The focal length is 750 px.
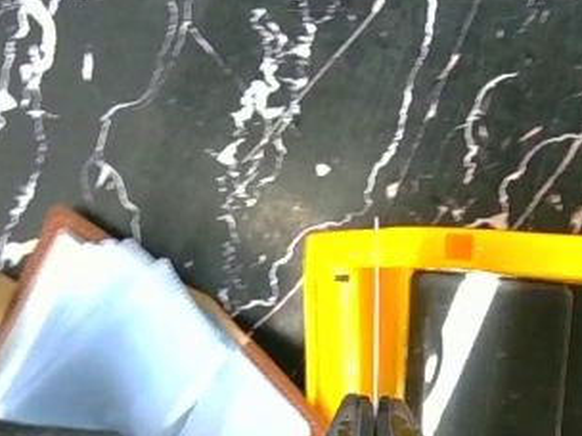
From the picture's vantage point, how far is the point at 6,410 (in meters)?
0.299

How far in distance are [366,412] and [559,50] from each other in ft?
0.558

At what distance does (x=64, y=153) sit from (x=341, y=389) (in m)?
0.153

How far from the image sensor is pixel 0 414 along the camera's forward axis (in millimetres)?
300

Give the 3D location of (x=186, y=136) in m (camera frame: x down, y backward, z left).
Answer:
(-0.030, -0.296, 0.038)

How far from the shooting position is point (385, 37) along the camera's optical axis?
0.272 meters

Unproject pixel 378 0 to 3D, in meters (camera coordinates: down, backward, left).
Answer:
(-0.075, -0.273, -0.031)

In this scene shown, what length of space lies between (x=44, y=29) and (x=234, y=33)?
0.258 feet

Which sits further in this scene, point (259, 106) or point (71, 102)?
point (71, 102)

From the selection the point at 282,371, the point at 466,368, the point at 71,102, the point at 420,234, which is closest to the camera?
the point at 420,234

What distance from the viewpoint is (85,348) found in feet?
0.962

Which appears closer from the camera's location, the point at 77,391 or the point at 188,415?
the point at 188,415

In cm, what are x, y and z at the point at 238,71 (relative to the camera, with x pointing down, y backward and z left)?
(-5.3, -28.9, 1.8)

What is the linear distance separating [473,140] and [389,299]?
63mm

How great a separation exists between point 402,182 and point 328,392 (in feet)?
0.262

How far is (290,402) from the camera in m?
0.249

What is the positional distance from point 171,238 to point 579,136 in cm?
15.4

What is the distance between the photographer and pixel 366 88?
0.273 metres

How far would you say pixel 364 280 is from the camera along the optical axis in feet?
0.754

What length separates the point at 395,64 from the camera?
0.270 m

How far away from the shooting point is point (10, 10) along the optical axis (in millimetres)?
321

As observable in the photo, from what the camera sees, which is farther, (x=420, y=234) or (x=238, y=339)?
(x=238, y=339)

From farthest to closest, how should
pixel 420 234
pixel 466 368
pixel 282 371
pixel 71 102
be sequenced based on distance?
pixel 71 102 → pixel 282 371 → pixel 466 368 → pixel 420 234
